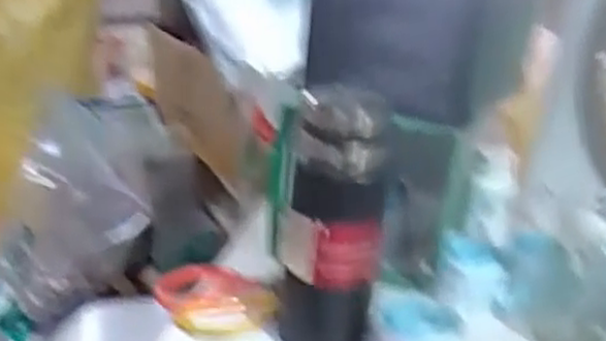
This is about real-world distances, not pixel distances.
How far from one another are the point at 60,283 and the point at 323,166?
0.942 m

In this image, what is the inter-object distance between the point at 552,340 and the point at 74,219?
99.5cm

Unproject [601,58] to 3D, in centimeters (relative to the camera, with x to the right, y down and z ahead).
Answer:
(27.6, -10.2, 78.3)

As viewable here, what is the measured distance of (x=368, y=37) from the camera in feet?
2.425

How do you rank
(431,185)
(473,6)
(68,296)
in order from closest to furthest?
(473,6) < (431,185) < (68,296)

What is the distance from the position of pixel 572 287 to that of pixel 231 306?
0.303m

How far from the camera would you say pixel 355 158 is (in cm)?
59.8

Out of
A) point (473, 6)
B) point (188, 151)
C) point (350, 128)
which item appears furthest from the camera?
point (188, 151)

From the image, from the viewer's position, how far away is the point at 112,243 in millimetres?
1445

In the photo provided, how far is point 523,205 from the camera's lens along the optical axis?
2.853ft

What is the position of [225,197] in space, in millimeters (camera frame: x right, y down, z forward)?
(-169, 60, 1733)

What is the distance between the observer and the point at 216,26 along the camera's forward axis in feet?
4.670

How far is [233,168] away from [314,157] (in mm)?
1010

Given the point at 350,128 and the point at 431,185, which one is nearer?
the point at 350,128

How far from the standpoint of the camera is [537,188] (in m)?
0.862

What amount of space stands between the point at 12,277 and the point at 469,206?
2.959 ft

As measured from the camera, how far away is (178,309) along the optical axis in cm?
70.7

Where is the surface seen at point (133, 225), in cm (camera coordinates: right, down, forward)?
(-30.6, 10.0, 143.2)

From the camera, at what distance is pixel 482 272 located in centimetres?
74.2

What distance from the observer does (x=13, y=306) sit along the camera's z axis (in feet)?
4.629

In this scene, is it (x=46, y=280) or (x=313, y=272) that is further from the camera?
(x=46, y=280)

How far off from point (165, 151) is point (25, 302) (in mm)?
416

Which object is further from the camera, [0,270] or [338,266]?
[0,270]
